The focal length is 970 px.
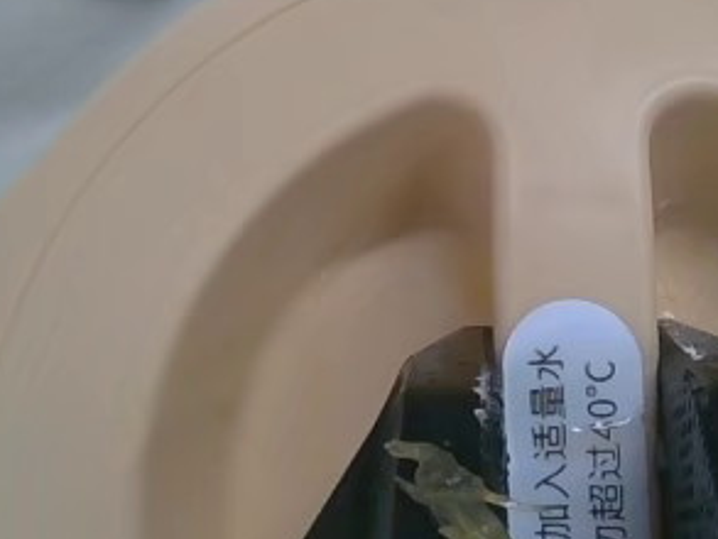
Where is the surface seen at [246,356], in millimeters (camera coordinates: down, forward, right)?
(10, 113, -13)

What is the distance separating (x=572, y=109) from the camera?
0.334ft

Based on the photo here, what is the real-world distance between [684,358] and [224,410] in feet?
0.173

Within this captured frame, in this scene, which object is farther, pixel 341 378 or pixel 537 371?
pixel 341 378

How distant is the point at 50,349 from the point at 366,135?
40 millimetres

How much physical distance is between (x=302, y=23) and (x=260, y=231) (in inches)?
0.97

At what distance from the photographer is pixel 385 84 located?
107mm

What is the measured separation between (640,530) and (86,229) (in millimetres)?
65

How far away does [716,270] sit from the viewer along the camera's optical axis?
0.112 meters

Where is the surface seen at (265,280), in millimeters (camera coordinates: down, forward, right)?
(1, 112, -10)

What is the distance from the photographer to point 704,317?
0.111 meters

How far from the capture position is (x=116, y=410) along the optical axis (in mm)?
102

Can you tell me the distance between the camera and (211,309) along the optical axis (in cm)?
10.6

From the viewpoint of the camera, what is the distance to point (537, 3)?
10.8 cm

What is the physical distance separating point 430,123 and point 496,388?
34mm

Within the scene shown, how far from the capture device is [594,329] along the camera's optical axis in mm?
89

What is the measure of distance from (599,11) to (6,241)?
0.070 meters

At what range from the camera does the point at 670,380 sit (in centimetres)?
8.4

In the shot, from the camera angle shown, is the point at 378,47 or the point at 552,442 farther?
the point at 378,47

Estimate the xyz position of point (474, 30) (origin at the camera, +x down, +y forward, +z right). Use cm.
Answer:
(-2.7, 10.8, 1.3)
